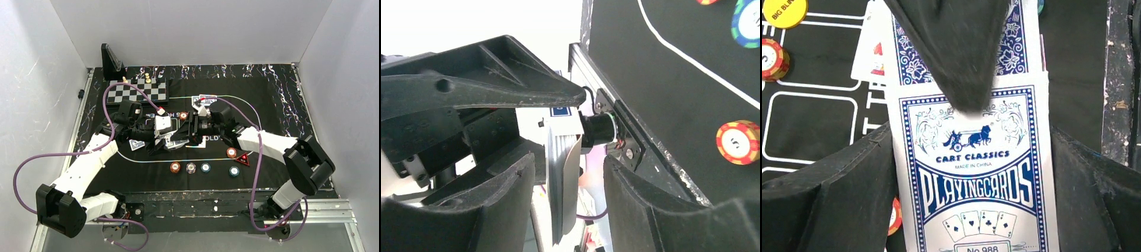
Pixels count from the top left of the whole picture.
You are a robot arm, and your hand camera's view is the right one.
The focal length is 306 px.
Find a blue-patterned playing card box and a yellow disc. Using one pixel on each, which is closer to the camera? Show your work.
Blue-patterned playing card box: pixel (975, 190), depth ≈ 12.1 cm
Yellow disc: pixel (785, 7), depth ≈ 32.9 cm
Compare the depths: 12.1 < 32.9
Closer: blue-patterned playing card box
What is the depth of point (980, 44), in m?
0.102
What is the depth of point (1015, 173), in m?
0.112
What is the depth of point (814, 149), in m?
0.312
